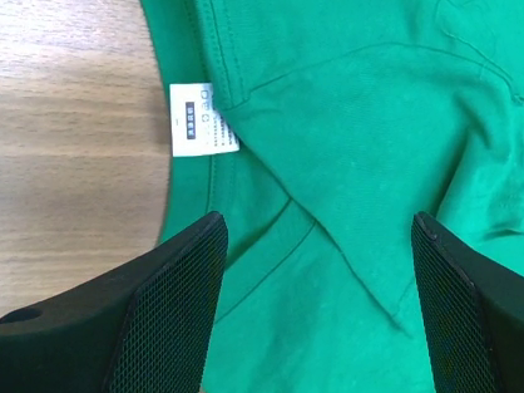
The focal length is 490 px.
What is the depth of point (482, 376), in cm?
8.2
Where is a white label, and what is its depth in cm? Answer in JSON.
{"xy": [201, 133], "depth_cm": 20.7}
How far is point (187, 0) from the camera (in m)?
0.202
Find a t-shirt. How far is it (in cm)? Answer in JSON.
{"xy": [504, 67], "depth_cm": 28.5}
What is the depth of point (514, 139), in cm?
28.9
